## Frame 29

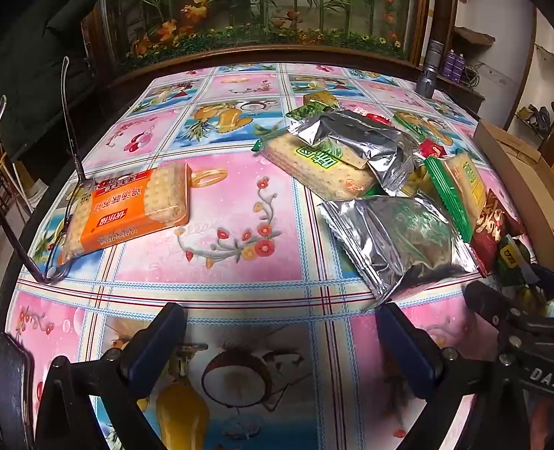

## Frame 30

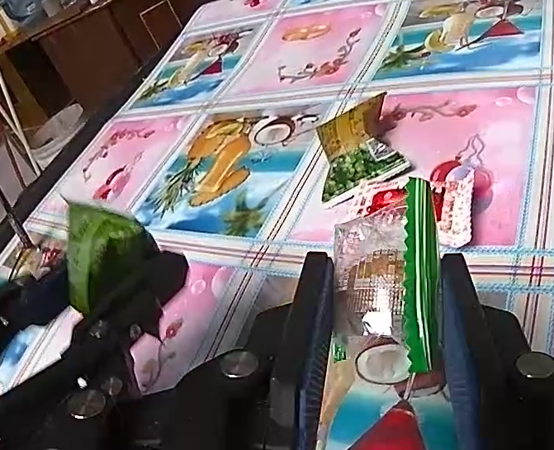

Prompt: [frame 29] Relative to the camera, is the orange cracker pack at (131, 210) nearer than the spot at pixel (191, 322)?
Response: No

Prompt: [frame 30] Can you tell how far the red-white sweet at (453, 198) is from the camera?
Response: Roughly 22.7 centimetres

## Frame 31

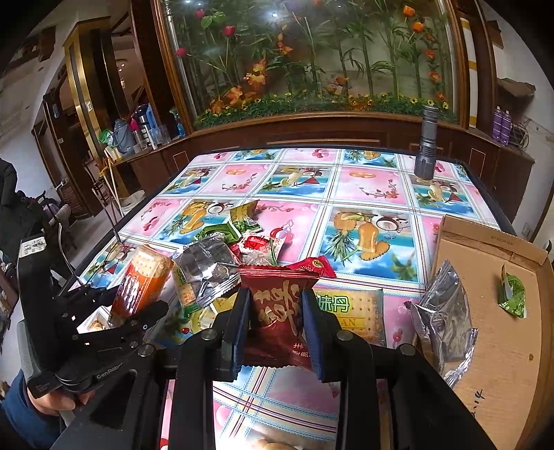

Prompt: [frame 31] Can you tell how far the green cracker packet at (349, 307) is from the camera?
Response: Roughly 17.1 centimetres

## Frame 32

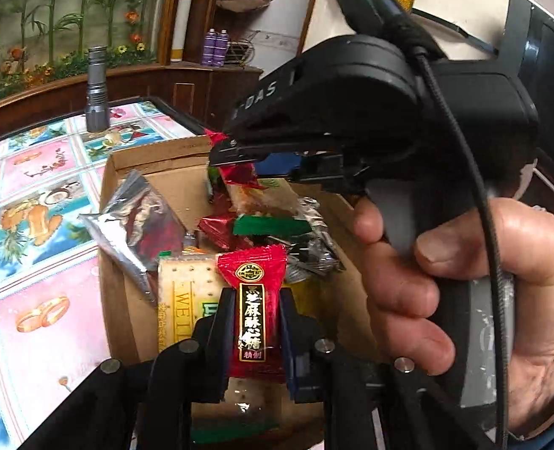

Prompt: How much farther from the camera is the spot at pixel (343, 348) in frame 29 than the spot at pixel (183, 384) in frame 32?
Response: 4.1 centimetres

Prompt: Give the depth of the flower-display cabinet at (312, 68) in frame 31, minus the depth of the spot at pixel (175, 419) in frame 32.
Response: 85.8 centimetres

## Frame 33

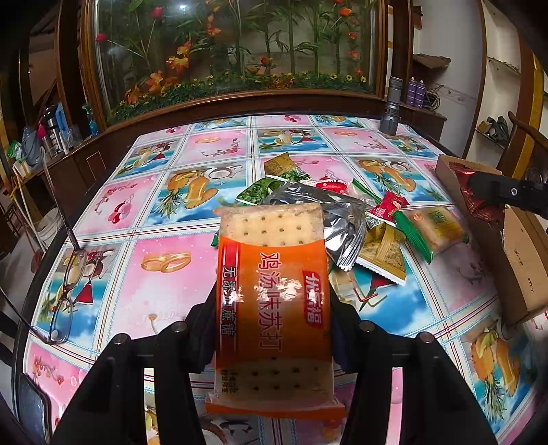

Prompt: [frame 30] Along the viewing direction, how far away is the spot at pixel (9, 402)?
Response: Roughly 12.7 centimetres

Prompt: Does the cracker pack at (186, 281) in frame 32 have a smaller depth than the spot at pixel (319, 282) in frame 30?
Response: No

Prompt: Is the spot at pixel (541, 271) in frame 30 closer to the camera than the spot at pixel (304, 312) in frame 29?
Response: No

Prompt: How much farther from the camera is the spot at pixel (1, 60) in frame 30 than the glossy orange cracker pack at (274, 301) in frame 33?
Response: 168.9 centimetres

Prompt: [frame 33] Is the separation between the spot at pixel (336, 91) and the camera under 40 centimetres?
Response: No

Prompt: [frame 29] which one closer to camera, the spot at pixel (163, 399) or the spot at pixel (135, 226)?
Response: The spot at pixel (163, 399)

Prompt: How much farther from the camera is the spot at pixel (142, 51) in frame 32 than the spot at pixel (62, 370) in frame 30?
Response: 82.8 centimetres

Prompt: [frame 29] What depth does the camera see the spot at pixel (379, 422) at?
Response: Roughly 7.1 centimetres

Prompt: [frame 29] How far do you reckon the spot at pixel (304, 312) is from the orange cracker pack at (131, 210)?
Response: Roughly 13.1 centimetres

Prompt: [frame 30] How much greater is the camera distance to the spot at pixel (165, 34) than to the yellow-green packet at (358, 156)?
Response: Roughly 119.3 centimetres

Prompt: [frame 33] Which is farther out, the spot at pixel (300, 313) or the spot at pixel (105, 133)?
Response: The spot at pixel (105, 133)

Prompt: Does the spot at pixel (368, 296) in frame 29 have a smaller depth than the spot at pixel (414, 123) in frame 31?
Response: Yes

